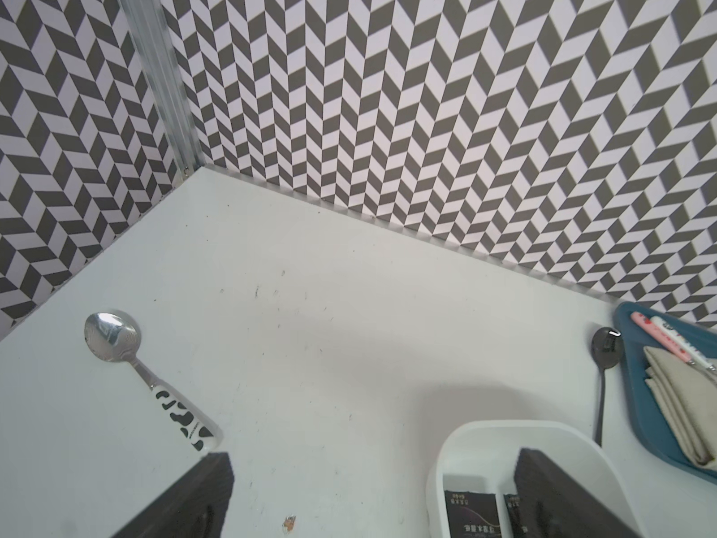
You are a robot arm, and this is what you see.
Teleop check — nudging the hand 8.4 centimeters forward, would it still be short of the blue tray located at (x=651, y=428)?
Yes
What is the remaining forward travel for the fingers to reach the silver spoon located at (x=114, y=337)?
Approximately 19.0 centimeters
Where does the silver spoon located at (x=114, y=337) sit, left or right, with respect to the gripper?
Left
Must the end effector translate rightward to align with the blue tray?
Yes
